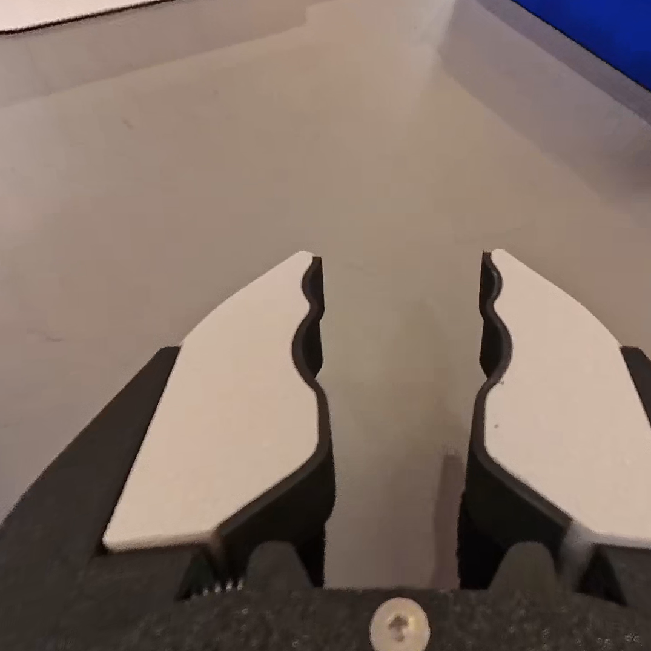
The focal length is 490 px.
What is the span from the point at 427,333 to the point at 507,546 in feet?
0.476

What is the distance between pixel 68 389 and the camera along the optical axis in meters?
0.205

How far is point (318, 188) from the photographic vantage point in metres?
0.258

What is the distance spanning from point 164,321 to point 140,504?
0.155 m

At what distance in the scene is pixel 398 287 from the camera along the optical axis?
226 mm

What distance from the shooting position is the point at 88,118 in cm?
28.3

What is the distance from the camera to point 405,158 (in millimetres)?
269

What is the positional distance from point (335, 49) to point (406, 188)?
0.133m

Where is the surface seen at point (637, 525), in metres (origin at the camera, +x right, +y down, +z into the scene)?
(0.040, 0.025, 0.058)

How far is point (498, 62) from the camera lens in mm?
318

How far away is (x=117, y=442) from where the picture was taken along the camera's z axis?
8.1 cm

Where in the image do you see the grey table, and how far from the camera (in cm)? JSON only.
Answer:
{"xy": [266, 151], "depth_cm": 27.1}

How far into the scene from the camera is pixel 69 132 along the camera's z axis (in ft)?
0.907

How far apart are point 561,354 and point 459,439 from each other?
0.113 metres

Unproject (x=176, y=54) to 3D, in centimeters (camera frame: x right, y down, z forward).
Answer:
(-8.9, -17.1, 31.4)
